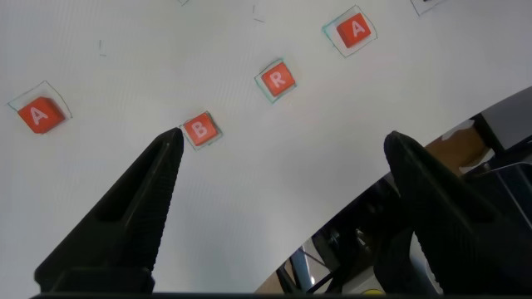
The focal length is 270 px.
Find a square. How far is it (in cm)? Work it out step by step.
Pixel: (347, 44)
Endpoints: (340, 16), (361, 48)
Size in the image = √((361 − 340)² + (48 − 16)²) = 38 px
Physical size ≈ 4.8 cm
Depth = focal length × physical size ÷ size in the image = 270 × 4.8 ÷ 38 = 34.1 cm
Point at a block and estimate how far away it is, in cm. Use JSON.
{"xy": [41, 115], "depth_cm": 29.2}
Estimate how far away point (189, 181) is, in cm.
32.9
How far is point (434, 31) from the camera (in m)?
0.35
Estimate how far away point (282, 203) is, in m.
0.34
